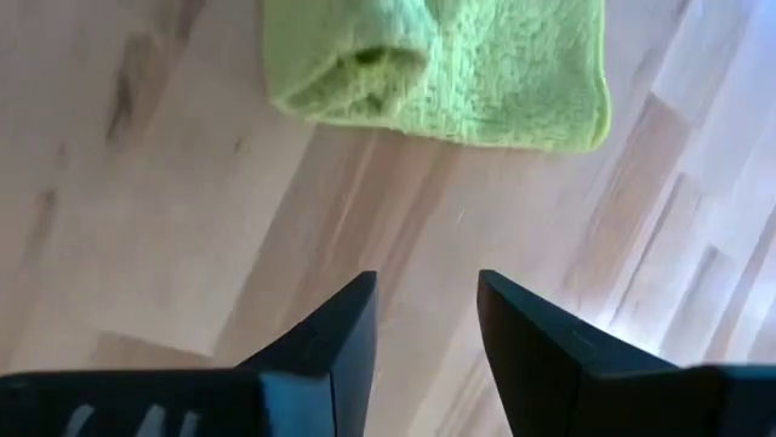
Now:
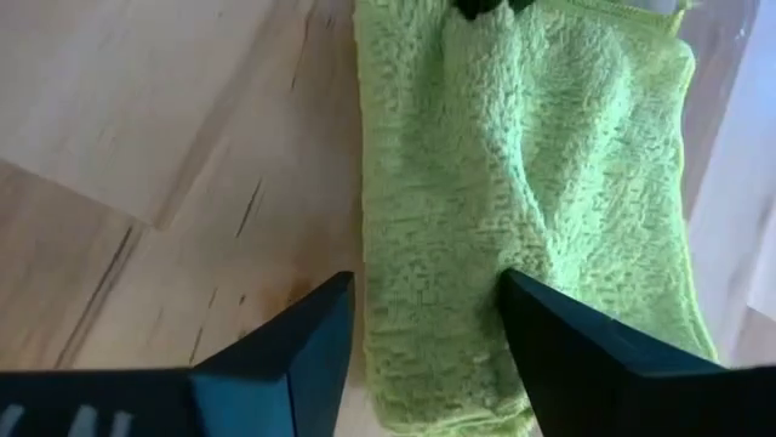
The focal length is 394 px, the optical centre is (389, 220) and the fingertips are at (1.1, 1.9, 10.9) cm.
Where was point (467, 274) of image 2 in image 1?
out of view
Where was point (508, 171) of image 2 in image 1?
out of view
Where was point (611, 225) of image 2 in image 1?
out of view
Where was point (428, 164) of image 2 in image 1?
out of view
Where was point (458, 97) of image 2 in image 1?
out of view
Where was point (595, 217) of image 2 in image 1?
out of view
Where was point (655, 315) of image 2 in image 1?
[562, 66]
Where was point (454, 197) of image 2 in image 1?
out of view
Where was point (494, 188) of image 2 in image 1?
out of view
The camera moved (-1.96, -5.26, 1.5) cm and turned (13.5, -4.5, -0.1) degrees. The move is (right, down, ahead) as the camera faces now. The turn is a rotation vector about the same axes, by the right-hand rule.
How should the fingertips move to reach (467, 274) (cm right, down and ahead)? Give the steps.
In image 1: out of view, so can't triangulate
Depth by eye ≈ 10.7 cm
Right of the camera = (x - centre x) × depth / focal length = (467 - 389) × 10.7 / 394 = 2.1 cm
Down from the camera = (y - centre y) × depth / focal length = (274 - 220) × 10.7 / 394 = 1.5 cm
From the fingertips = (right, down, depth) - fingertips = (2.1, 1.5, 10.7) - (1.1, 1.9, 10.9) = (1.0, -0.4, -0.2) cm
Between the fingers? yes
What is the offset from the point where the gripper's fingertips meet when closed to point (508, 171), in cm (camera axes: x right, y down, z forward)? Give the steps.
In image 1: out of view, so can't triangulate
Depth by eye ≈ 11.1 cm
Right of the camera = (x - centre x) × depth / focal length = (508 - 389) × 11.1 / 394 = 3.4 cm
Down from the camera = (y - centre y) × depth / focal length = (171 - 220) × 11.1 / 394 = -1.4 cm
From the fingertips = (right, down, depth) - fingertips = (3.4, -1.4, 11.1) - (1.1, 1.9, 10.9) = (2.3, -3.3, 0.2) cm
Between the fingers? no
